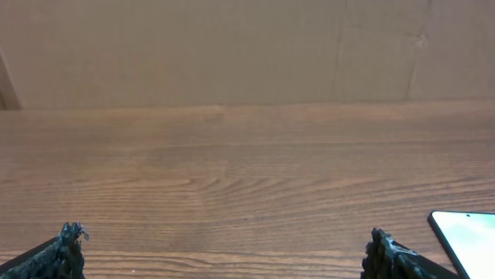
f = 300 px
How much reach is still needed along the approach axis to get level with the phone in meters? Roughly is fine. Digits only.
0.15
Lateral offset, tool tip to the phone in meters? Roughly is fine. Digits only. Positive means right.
0.25
